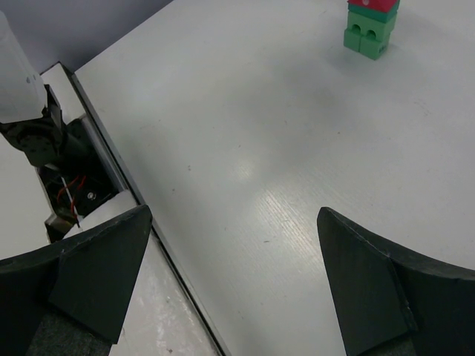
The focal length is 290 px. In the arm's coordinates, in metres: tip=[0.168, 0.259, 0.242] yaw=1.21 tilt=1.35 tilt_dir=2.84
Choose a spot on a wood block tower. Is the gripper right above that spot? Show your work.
Wood block tower: at (372, 18)
Where the gripper would land: (291, 276)
Error right in the image ~ 0.141 m
Error up in the image ~ 0.320 m
Image right, in the arm's axes = (cos(yaw), sin(yaw)) = (cos(1.21), sin(1.21)) = (0.353, 0.936)
Image up, in the arm's axes = (-sin(yaw), cos(yaw)) = (-0.936, 0.353)
Move = error right * image right + error up * image up = 0.141 * (0.353, 0.936) + 0.320 * (-0.936, 0.353) = (-0.250, 0.245) m
New position = tip + move = (0.168, 0.259) + (-0.250, 0.245) = (-0.082, 0.504) m
Distance to move = sqrt((-0.250)**2 + 0.245**2) = 0.350 m
Lined up (within 0.02 m)? 0.350 >= 0.02, so no
